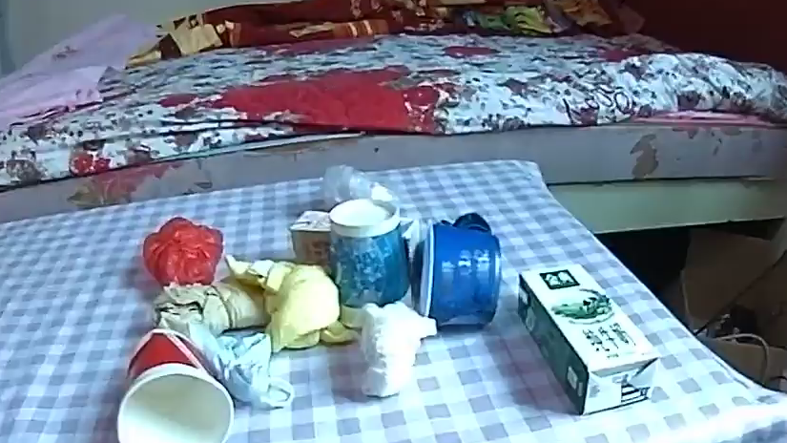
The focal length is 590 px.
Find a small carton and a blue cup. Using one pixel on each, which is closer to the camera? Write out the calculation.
Small carton: at (594, 350), depth ≈ 35.6 cm
Blue cup: at (457, 256), depth ≈ 40.9 cm
Depths: 35.6 < 40.9
Closer to the camera: small carton
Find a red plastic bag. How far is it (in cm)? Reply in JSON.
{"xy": [181, 251], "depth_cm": 48.7}
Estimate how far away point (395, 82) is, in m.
0.857
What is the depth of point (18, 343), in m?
0.430
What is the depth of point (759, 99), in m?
0.926
